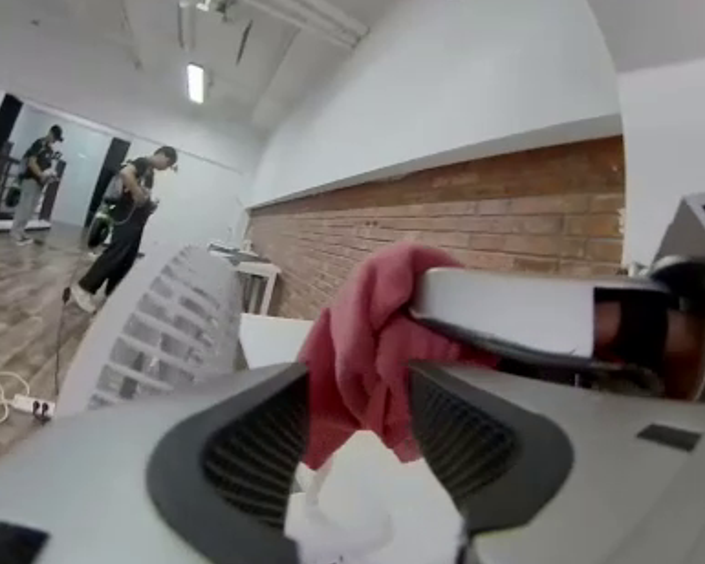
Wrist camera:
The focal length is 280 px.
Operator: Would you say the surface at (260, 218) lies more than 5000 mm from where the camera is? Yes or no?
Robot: no
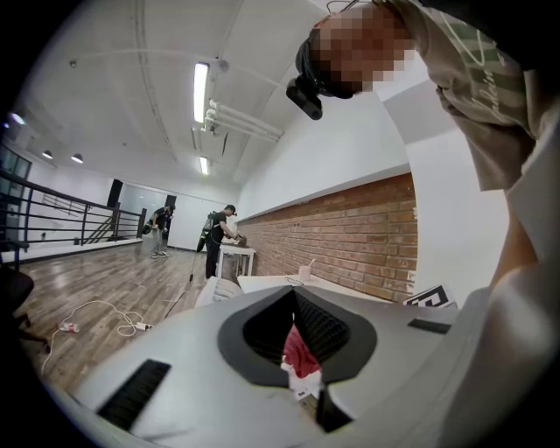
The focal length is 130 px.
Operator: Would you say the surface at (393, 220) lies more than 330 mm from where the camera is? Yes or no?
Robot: yes
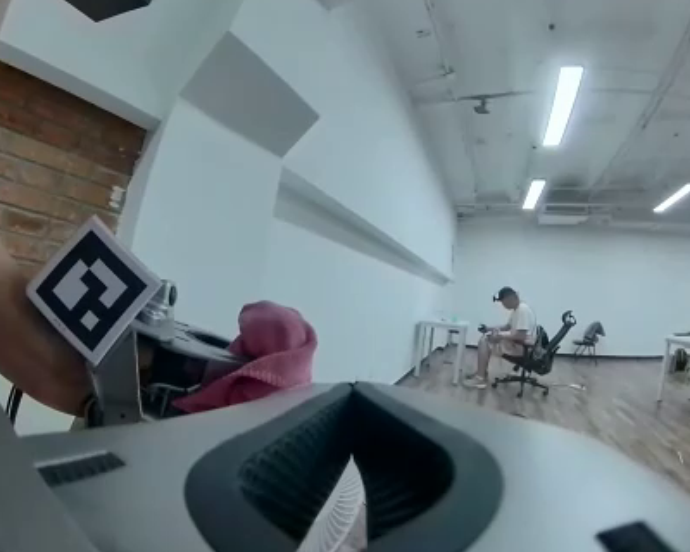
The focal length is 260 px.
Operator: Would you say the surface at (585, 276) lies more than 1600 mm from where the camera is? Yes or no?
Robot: yes
